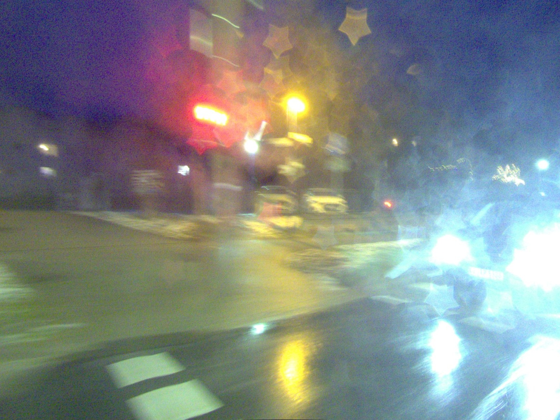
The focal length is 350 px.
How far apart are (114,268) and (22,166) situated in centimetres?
4406

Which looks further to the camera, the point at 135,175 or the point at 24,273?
the point at 135,175

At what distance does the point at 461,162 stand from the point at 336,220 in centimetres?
3497

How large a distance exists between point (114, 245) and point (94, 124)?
2514cm

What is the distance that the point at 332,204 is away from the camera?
16144mm

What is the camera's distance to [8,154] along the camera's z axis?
40.2 m

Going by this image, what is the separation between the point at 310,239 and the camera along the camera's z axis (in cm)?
1197

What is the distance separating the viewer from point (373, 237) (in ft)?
43.2

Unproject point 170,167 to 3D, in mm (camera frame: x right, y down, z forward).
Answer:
(-4703, -1773, 15012)

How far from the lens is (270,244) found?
10369 millimetres

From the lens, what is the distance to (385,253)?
859 cm

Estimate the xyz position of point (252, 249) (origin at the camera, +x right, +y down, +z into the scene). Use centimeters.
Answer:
(-74, 102, 947)

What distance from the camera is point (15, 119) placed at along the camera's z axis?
4075 centimetres

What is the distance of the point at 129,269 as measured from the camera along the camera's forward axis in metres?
6.82

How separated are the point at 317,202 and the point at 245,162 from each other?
30911mm

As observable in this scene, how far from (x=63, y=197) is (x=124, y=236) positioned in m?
21.5

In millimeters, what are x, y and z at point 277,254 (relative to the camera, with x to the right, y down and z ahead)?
(-54, 1098, 8811)

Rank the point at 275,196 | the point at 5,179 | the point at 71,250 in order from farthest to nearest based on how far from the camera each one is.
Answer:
the point at 5,179 → the point at 275,196 → the point at 71,250

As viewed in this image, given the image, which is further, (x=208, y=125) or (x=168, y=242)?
(x=168, y=242)

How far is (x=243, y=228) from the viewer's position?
13961 millimetres

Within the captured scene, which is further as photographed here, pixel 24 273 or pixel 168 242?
pixel 168 242

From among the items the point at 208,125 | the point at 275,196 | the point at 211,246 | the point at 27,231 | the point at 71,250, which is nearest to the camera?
the point at 208,125

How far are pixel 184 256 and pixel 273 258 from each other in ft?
6.89
